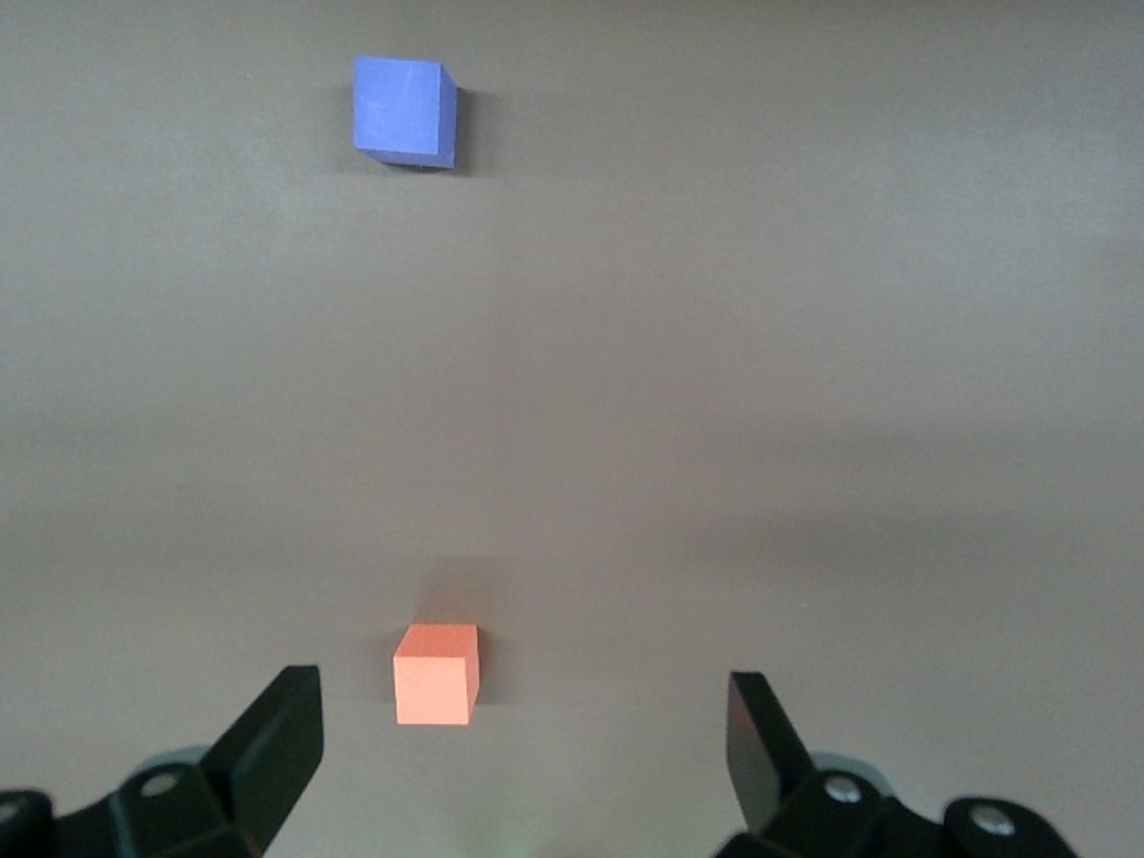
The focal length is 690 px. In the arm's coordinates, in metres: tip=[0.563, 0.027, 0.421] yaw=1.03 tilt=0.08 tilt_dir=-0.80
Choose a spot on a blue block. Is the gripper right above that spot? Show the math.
Blue block: at (403, 97)
Going straight down, the gripper lands at: (568, 406)
Gap right in the picture ≈ -0.110 m
Gap up in the picture ≈ 0.228 m
Picture right, in the arm's axes = (cos(yaw), sin(yaw)) = (cos(1.03), sin(1.03)) = (0.515, 0.857)
Picture up, in the arm's axes = (-sin(yaw), cos(yaw)) = (-0.857, 0.515)
Move = gap right * picture right + gap up * picture up = -0.110 * (0.515, 0.857) + 0.228 * (-0.857, 0.515) = (-0.252, 0.023) m
New position = tip + move = (0.563, 0.027) + (-0.252, 0.023) = (0.311, 0.050) m
Distance to move = sqrt((-0.252)^2 + 0.023^2) = 0.253 m
Lined up (within 0.02 m)? 0.253 >= 0.02, so no
